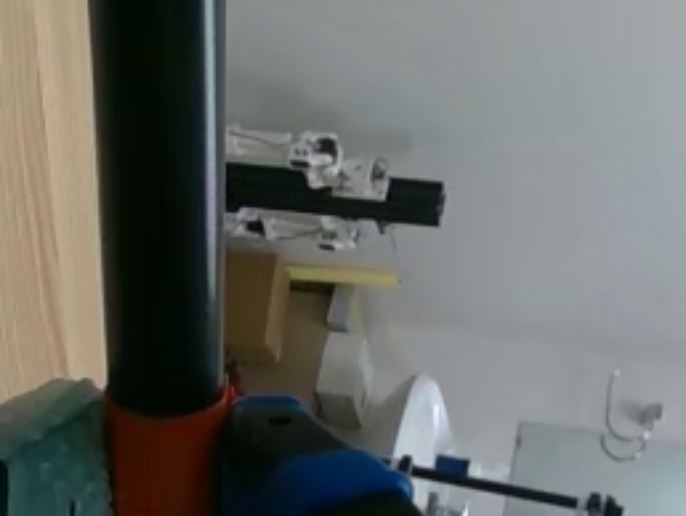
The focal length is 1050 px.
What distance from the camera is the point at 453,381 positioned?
99.97 inches

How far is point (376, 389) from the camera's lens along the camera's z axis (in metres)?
2.56

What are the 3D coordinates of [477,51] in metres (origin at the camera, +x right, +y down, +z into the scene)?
(0.209, -0.321, 1.729)

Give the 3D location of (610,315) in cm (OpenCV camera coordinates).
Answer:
(58.8, 13.1, 235.6)

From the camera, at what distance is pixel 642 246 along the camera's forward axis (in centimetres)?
210.2

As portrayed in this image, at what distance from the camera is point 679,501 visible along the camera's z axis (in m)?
2.37

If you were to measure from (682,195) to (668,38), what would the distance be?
1.323 feet

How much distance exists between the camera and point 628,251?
6.986 ft

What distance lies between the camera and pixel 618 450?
7.968 ft

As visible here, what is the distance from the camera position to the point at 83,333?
65.1 cm

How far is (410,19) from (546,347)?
108.0 cm

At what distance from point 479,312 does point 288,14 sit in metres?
0.98

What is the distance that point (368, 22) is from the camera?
5.657 ft

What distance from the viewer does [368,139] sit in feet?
6.51

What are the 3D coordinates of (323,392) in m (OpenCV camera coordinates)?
(-0.047, 0.308, 2.368)

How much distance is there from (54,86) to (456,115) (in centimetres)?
134.8
